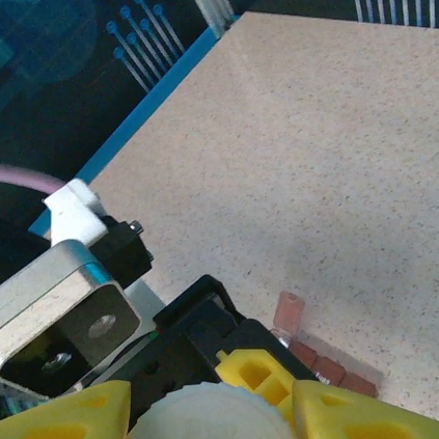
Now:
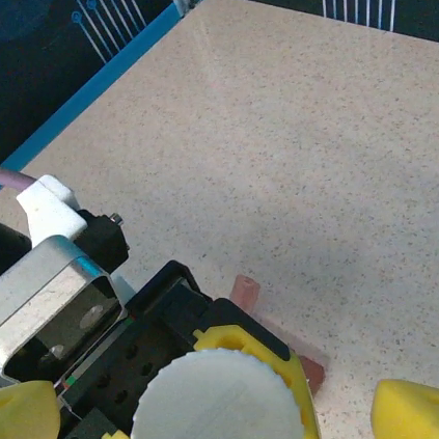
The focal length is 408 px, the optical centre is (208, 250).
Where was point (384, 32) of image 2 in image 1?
[424, 29]
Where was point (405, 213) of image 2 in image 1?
out of view
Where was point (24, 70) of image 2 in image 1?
[74, 107]
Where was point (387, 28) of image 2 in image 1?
[428, 25]
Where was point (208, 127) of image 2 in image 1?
[247, 144]
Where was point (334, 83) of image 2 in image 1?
[374, 88]
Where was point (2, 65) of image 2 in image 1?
[54, 105]
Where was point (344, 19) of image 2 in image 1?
[380, 21]
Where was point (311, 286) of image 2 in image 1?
[360, 300]
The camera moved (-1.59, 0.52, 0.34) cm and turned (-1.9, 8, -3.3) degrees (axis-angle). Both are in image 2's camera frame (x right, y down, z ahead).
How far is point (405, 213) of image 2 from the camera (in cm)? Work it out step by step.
In image 1: out of view, so can't triangulate
Depth by eye: about 42.1 cm
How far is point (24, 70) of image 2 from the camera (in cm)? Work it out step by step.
In image 1: (74, 107)
Lens distortion: small
With the camera's turn undone = (74, 107) rotated by (1.9, -8, 3.3) degrees = (15, 73)
Shift in x = 15 - 24 = -9 px, too small to triangulate
Depth by eye: about 68.1 cm
